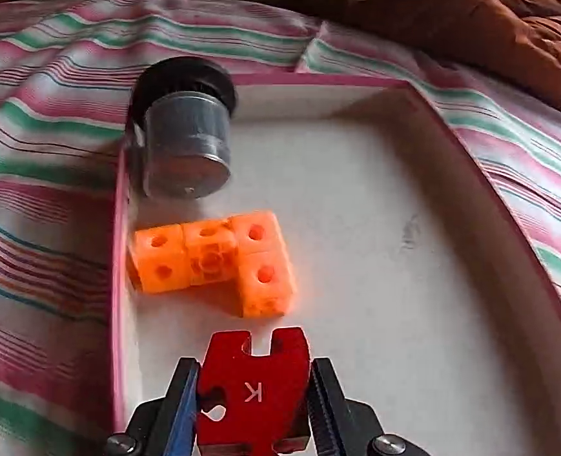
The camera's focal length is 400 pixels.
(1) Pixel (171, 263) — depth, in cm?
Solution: About 15.2 centimeters
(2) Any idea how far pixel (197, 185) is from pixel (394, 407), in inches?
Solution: About 5.1 inches
